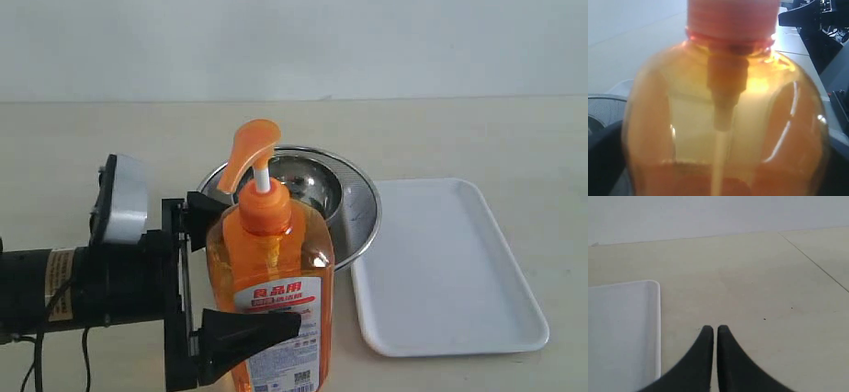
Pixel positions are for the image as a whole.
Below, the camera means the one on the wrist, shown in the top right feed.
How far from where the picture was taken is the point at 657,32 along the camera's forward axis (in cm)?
76.7

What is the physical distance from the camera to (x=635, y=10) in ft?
2.495

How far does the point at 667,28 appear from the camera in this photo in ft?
2.723

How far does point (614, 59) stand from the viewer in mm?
533

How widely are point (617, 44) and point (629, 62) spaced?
0.488ft

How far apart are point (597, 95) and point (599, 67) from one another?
256mm

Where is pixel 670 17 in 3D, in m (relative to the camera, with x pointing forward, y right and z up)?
(1.010, -0.233, 0.360)

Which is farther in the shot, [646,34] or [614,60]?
[646,34]

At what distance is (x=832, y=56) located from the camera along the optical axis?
1014 mm

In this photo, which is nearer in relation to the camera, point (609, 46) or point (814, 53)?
point (609, 46)

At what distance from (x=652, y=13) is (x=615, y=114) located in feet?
2.339

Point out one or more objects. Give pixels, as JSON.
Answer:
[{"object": "bottle", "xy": [727, 123]}]

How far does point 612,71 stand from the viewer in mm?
477

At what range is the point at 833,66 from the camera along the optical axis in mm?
1026

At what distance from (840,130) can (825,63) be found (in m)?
0.785

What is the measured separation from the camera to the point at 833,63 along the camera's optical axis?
102.6 cm

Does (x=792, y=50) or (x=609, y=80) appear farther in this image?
(x=792, y=50)

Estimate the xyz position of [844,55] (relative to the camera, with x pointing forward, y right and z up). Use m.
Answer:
(0.962, 0.601, 0.158)
